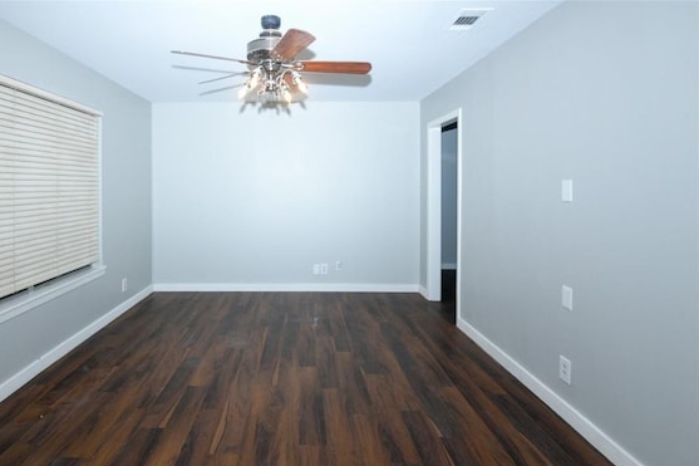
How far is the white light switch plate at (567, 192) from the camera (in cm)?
270.7
